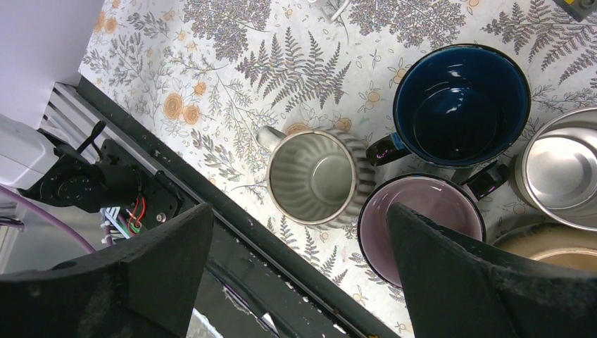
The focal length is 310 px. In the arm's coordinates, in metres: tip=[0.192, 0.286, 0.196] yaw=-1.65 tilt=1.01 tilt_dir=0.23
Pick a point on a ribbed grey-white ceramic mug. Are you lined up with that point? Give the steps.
Ribbed grey-white ceramic mug: pixel (319, 179)
Going straight down, the gripper lands at: (365, 201)
Gap right in the picture ~ -0.066 m
Gap up in the picture ~ 0.023 m
Picture right, in the arm's axes = (cos(yaw), sin(yaw)) = (cos(-1.65), sin(-1.65)) = (-0.079, -0.997)
Picture up, in the arm's axes = (-sin(yaw), cos(yaw)) = (0.997, -0.079)
Move = gap right * picture right + gap up * picture up = -0.066 * (-0.079, -0.997) + 0.023 * (0.997, -0.079) = (0.028, 0.064) m
Target = tip + move = (0.192, 0.286) + (0.028, 0.064) = (0.220, 0.350) m
Length of the move = sqrt(0.028**2 + 0.064**2) = 0.070 m
Lined up (within 0.02 m)? 0.070 >= 0.02, so no
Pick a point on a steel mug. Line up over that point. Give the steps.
Steel mug: pixel (556, 161)
Going straight down, the gripper lands at: (365, 201)
Gap right in the picture ~ 0.151 m
Gap up in the picture ~ 0.034 m
Picture right, in the arm's axes = (cos(yaw), sin(yaw)) = (cos(-1.65), sin(-1.65)) = (-0.079, -0.997)
Picture up, in the arm's axes = (-sin(yaw), cos(yaw)) = (0.997, -0.079)
Move = gap right * picture right + gap up * picture up = 0.151 * (-0.079, -0.997) + 0.034 * (0.997, -0.079) = (0.022, -0.153) m
Target = tip + move = (0.192, 0.286) + (0.022, -0.153) = (0.214, 0.133) m
Length of the move = sqrt(0.022**2 + (-0.153)**2) = 0.155 m
Lined up to begin with (within 0.02 m)? 0.155 >= 0.02, so no
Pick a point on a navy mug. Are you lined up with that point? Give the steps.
Navy mug: pixel (463, 91)
Going straight down, the gripper lands at: (365, 201)
Gap right in the picture ~ 0.081 m
Gap up in the picture ~ 0.101 m
Picture right, in the arm's axes = (cos(yaw), sin(yaw)) = (cos(-1.65), sin(-1.65)) = (-0.079, -0.997)
Picture up, in the arm's axes = (-sin(yaw), cos(yaw)) = (0.997, -0.079)
Move = gap right * picture right + gap up * picture up = 0.081 * (-0.079, -0.997) + 0.101 * (0.997, -0.079) = (0.094, -0.089) m
Target = tip + move = (0.192, 0.286) + (0.094, -0.089) = (0.286, 0.197) m
Length of the move = sqrt(0.094**2 + (-0.089)**2) = 0.129 m
Lined up (within 0.02 m)? 0.129 >= 0.02, so no
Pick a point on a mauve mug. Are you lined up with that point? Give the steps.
Mauve mug: pixel (440, 200)
Going straight down, the gripper lands at: (365, 201)
Gap right in the picture ~ 0.060 m
Gap up in the picture ~ 0.002 m
Picture right, in the arm's axes = (cos(yaw), sin(yaw)) = (cos(-1.65), sin(-1.65)) = (-0.079, -0.997)
Picture up, in the arm's axes = (-sin(yaw), cos(yaw)) = (0.997, -0.079)
Move = gap right * picture right + gap up * picture up = 0.060 * (-0.079, -0.997) + 0.002 * (0.997, -0.079) = (-0.003, -0.060) m
Target = tip + move = (0.192, 0.286) + (-0.003, -0.060) = (0.189, 0.226) m
Length of the move = sqrt((-0.003)**2 + (-0.060)**2) = 0.060 m
Lined up (within 0.02 m)? 0.060 >= 0.02, so no
